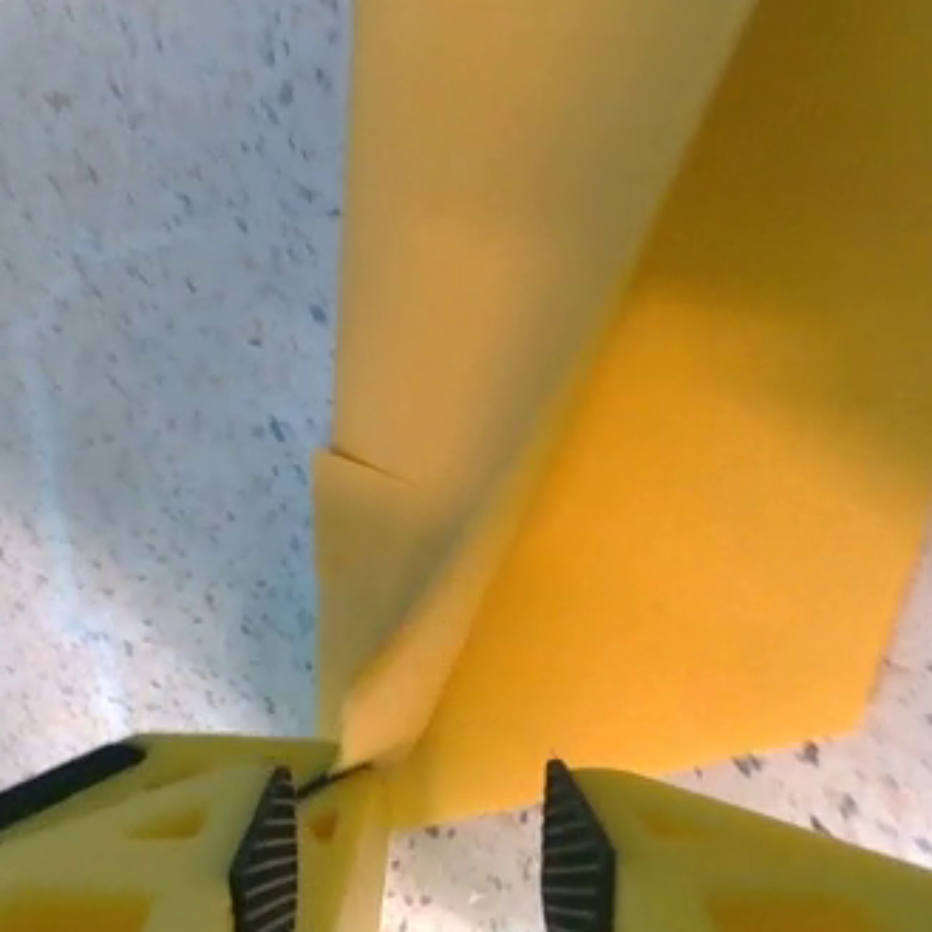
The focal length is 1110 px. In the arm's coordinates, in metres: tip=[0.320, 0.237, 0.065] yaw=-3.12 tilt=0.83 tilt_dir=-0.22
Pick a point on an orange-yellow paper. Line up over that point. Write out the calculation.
Orange-yellow paper: pixel (621, 525)
Spot straight below the gripper: (771, 607)
Error right in the image ≈ -0.022 m
Error up in the image ≈ 0.004 m
Image right, in the arm's axes = (cos(yaw), sin(yaw)) = (cos(-3.12), sin(-3.12)) = (-1.000, -0.022)
Image up, in the arm's axes = (-sin(yaw), cos(yaw)) = (0.022, -1.000)
Move = error right × image right + error up × image up = -0.022 × (-1.000, -0.022) + 0.004 × (0.022, -1.000) = (0.022, -0.004) m
New position = tip + move = (0.320, 0.237) + (0.022, -0.004) = (0.342, 0.233) m
Length of the move = √(0.022² + (-0.004)²) = 0.022 m
Lined up already (within 0.02 m)? 0.022 ≥ 0.02, so no
